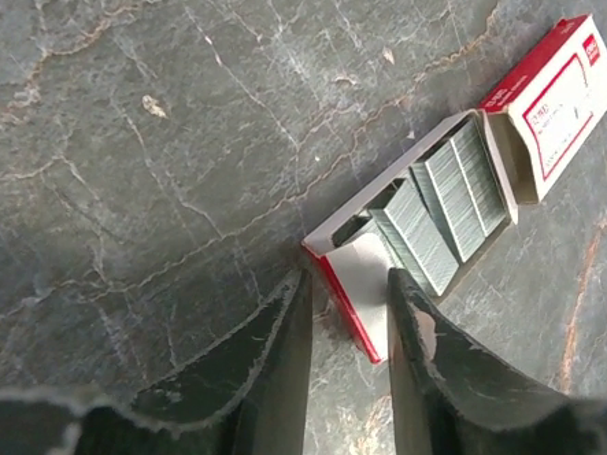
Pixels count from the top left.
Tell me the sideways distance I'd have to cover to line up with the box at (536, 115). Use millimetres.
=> That's 61 mm right.
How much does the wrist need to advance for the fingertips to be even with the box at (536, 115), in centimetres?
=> The box at (536, 115) is 6.4 cm ahead.
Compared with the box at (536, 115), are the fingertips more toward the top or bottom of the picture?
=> The fingertips are closer to the bottom edge than the box at (536, 115).
